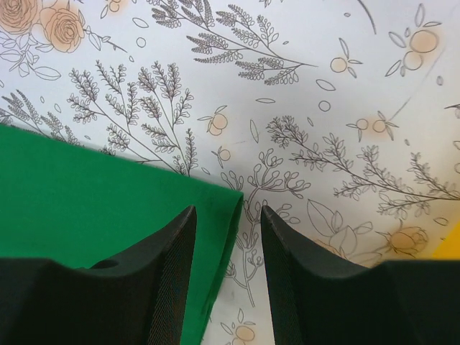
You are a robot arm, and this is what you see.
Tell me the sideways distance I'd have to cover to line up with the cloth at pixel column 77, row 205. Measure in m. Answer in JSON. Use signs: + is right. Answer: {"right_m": -0.104}
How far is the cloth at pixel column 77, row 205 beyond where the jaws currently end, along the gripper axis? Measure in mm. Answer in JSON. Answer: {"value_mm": 27}
